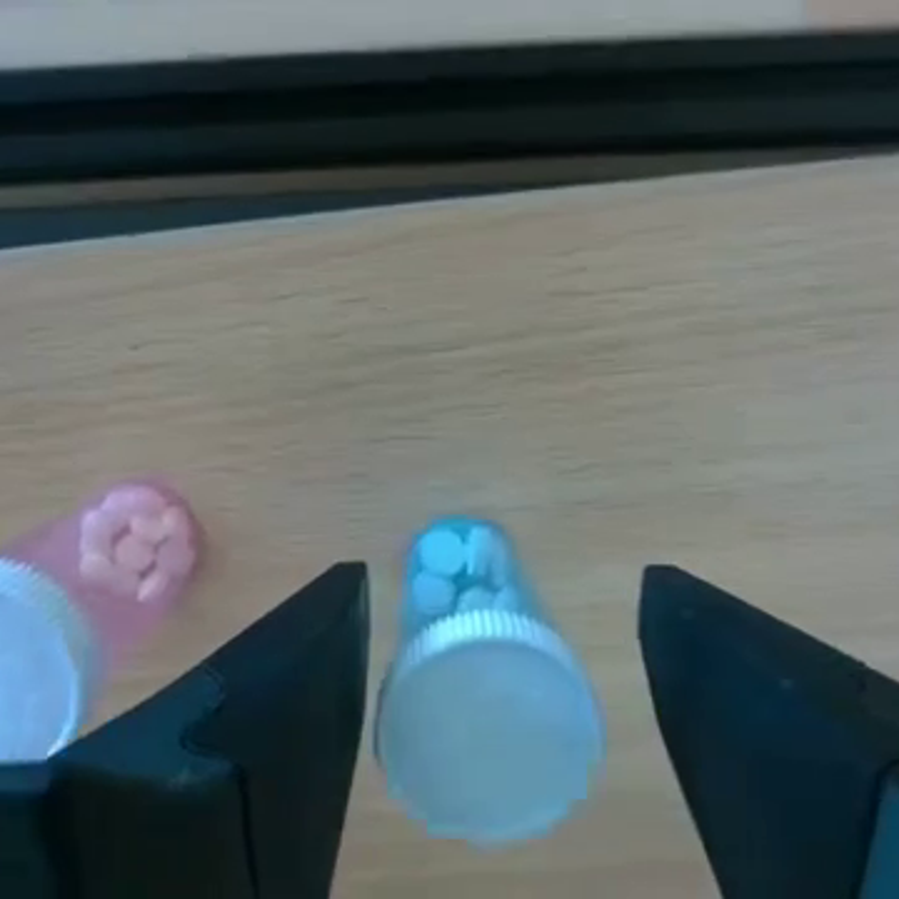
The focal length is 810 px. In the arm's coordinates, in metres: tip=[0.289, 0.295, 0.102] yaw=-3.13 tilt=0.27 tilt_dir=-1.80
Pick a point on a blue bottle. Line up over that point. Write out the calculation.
Blue bottle: pixel (478, 677)
Going straight down, the gripper lands at: (508, 598)
Error right in the image ≈ -0.006 m
Error up in the image ≈ -0.003 m
Image right, in the arm's axes = (cos(yaw), sin(yaw)) = (cos(-3.13), sin(-3.13)) = (-1.000, -0.012)
Image up, in the arm's axes = (-sin(yaw), cos(yaw)) = (0.012, -1.000)
Move = error right × image right + error up × image up = -0.006 × (-1.000, -0.012) + (-0.003) × (0.012, -1.000) = (0.006, 0.003) m
New position = tip + move = (0.289, 0.295) + (0.006, 0.003) = (0.295, 0.298) m
Length of the move = √(0.006² + 0.003²) = 0.007 m
Lined up to begin with (within 0.02 m)? 0.007 < 0.02, so yes
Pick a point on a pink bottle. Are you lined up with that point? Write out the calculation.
Pink bottle: pixel (1, 638)
Going straight down, the gripper lands at: (508, 598)
Error right in the image ≈ -0.058 m
Error up in the image ≈ 0.002 m
Image right, in the arm's axes = (cos(yaw), sin(yaw)) = (cos(-3.13), sin(-3.13)) = (-1.000, -0.012)
Image up, in the arm's axes = (-sin(yaw), cos(yaw)) = (0.012, -1.000)
Move = error right × image right + error up × image up = -0.058 × (-1.000, -0.012) + 0.002 × (0.012, -1.000) = (0.058, -0.001) m
New position = tip + move = (0.289, 0.295) + (0.058, -0.001) = (0.347, 0.294) m
Length of the move = √(0.058² + (-0.001)²) = 0.058 m
Lined up (within 0.02 m)? 0.058 ≥ 0.02, so no
